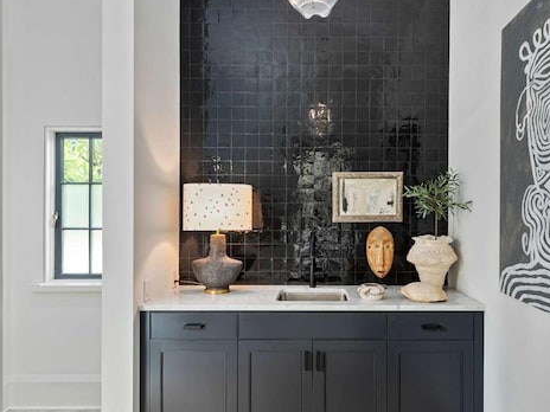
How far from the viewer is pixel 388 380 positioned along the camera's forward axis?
2.38m

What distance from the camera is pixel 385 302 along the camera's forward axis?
8.07 feet

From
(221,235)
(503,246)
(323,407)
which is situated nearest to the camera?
(503,246)

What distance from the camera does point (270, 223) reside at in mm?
3146

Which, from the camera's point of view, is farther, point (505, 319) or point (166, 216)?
point (166, 216)

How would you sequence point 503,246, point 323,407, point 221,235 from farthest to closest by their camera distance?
point 221,235 → point 323,407 → point 503,246

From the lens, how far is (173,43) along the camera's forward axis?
3152mm

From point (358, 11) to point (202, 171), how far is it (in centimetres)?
163

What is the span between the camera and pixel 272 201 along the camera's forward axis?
124 inches

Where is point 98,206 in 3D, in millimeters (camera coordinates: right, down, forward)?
(-1350, 9, 3458)

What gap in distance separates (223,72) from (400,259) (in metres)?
1.87

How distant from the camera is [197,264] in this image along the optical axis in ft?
9.28

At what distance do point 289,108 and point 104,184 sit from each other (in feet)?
4.51

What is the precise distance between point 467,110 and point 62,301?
3.17 meters

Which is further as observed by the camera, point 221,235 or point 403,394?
point 221,235

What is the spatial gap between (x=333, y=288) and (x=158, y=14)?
2179 millimetres

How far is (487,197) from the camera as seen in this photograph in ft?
7.56

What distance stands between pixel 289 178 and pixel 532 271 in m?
1.79

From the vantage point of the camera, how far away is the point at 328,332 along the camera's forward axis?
2431 millimetres

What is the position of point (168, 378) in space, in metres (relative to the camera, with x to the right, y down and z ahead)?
(-0.60, 0.99, 2.49)

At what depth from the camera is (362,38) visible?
10.2 ft

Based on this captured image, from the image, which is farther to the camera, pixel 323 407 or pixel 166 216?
pixel 166 216

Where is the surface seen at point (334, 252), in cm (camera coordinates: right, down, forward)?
(44, 35, 311)
